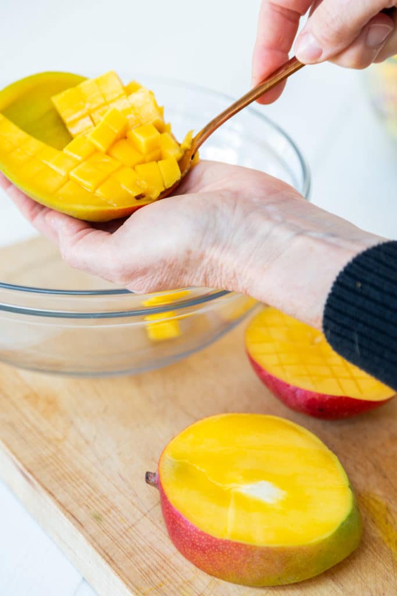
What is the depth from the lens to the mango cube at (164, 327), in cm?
73.7
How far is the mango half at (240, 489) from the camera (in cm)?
64.8
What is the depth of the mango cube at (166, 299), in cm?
70.0
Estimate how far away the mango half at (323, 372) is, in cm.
72.3
